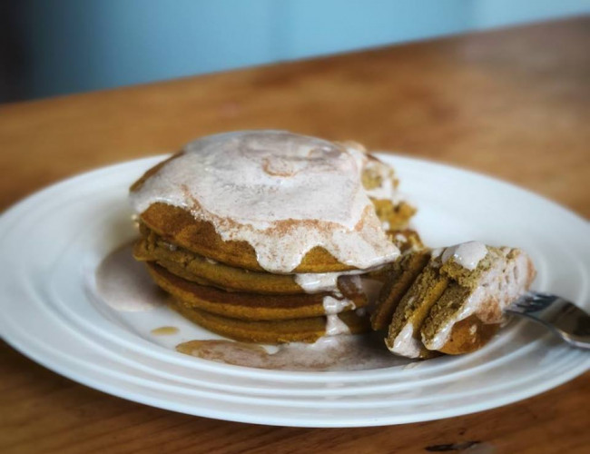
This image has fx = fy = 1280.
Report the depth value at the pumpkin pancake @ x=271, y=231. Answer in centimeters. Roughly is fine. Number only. 49
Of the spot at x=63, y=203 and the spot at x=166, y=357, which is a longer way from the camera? spot at x=63, y=203
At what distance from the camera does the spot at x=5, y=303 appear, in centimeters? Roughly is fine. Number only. 48
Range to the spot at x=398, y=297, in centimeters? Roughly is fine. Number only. 49
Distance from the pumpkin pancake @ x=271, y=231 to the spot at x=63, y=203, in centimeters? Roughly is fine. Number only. 14
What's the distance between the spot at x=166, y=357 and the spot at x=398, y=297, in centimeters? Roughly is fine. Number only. 9
